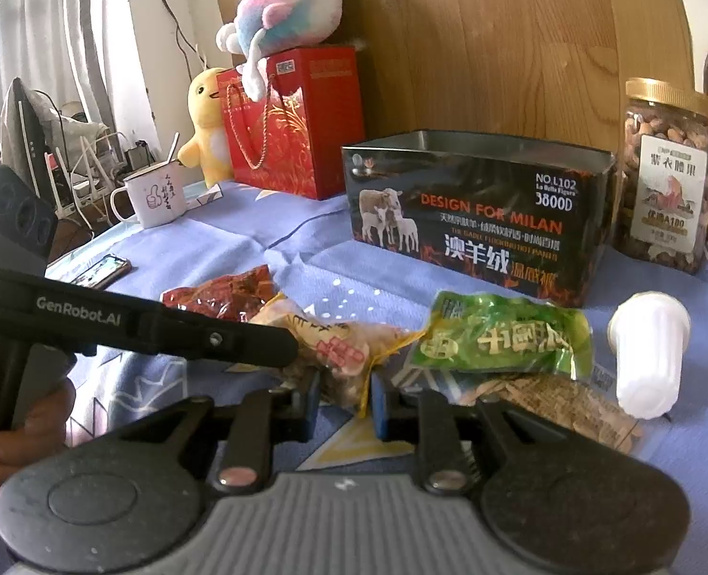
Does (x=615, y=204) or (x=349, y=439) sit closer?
(x=349, y=439)

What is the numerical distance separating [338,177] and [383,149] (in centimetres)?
20.8

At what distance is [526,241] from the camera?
19.4 centimetres

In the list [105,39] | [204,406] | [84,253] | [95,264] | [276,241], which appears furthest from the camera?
[105,39]

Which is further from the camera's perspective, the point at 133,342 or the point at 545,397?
the point at 545,397

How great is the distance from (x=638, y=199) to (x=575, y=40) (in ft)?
0.592

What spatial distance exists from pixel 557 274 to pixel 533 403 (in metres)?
0.093

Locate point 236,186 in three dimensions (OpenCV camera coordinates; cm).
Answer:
(-18.0, -15.6, 51.3)

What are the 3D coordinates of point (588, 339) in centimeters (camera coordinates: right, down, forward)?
(11.1, 2.4, 14.0)

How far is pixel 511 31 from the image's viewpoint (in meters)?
0.281

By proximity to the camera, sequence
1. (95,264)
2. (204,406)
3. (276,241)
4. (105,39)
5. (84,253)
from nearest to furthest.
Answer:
1. (204,406)
2. (276,241)
3. (95,264)
4. (84,253)
5. (105,39)

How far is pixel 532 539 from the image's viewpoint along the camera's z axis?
0.118ft

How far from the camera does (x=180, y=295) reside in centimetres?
25.3

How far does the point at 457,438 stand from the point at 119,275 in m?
0.381

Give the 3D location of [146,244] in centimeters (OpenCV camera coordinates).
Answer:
(-26.6, -5.6, 40.2)

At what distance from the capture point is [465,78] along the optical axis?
1.159ft

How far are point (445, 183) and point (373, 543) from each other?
0.700ft

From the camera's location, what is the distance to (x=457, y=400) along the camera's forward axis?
0.482 feet

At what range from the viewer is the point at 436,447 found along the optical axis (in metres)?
0.068

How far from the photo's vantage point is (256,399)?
0.090 meters

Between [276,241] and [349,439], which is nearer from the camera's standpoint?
[349,439]

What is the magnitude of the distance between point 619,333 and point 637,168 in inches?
6.91

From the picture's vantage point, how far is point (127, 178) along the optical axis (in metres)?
0.431
